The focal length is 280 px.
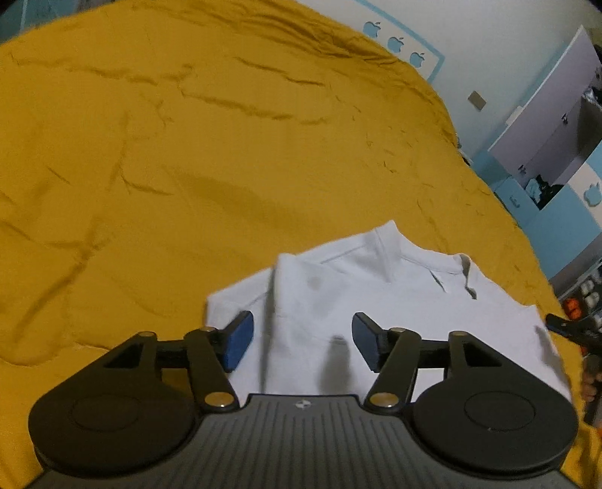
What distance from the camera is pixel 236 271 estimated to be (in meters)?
0.189

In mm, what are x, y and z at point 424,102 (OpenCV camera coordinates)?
(663, -817, 1280)

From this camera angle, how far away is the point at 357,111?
0.671 meters

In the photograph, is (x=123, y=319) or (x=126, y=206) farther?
(x=126, y=206)

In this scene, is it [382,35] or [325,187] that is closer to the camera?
[325,187]

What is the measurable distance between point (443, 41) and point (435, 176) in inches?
60.19

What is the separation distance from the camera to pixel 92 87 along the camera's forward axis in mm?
229

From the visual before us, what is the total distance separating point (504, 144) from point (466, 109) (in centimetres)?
45.8

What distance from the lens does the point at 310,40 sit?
1.022 meters

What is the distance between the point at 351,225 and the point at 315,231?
5.2cm

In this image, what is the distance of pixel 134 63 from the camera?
1.042ft

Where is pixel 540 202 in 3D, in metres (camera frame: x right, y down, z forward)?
(1.678, -0.353, 1.438)

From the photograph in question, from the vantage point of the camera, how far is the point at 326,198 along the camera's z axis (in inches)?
11.96

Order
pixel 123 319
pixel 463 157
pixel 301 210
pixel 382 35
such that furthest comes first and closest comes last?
pixel 463 157
pixel 382 35
pixel 301 210
pixel 123 319

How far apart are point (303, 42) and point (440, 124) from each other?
827mm

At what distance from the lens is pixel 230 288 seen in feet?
0.554

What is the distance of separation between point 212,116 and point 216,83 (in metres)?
0.150

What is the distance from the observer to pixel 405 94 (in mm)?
1226

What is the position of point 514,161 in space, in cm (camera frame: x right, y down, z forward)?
(152.7, -65.5, 153.6)

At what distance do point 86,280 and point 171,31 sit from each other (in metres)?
0.749

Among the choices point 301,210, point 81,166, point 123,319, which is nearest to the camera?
point 123,319

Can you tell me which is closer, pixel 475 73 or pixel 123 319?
pixel 123 319

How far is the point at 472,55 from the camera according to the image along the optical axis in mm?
1342
